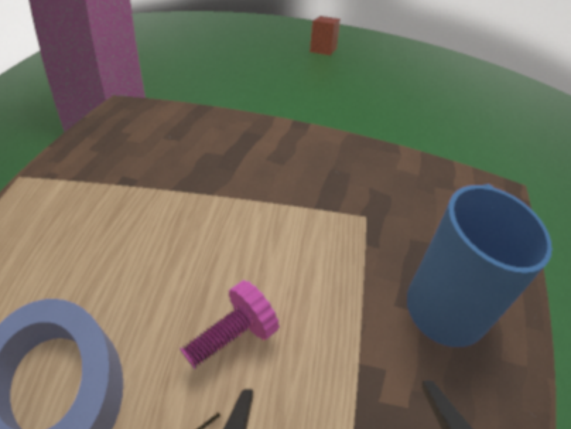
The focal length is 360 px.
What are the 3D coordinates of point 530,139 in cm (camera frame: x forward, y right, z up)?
(226.9, 184.4, 62.7)

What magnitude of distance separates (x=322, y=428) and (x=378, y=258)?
13.9cm

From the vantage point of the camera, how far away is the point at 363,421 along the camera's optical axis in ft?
0.60

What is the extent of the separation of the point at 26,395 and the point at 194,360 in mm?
134

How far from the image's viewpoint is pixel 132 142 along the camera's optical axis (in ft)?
1.28

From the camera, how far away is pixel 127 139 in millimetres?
394

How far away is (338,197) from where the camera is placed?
1.064 feet

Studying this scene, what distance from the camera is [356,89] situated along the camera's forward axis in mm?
2539

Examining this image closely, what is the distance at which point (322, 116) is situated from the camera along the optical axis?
86.79 inches

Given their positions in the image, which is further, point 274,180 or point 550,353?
point 274,180

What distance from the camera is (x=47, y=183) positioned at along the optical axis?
33.7 cm

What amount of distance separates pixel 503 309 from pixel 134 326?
0.791 ft

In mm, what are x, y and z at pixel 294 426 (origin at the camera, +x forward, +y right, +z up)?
(181, 3, -120)

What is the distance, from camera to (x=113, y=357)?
7.63 inches

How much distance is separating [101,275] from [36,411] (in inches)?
4.54
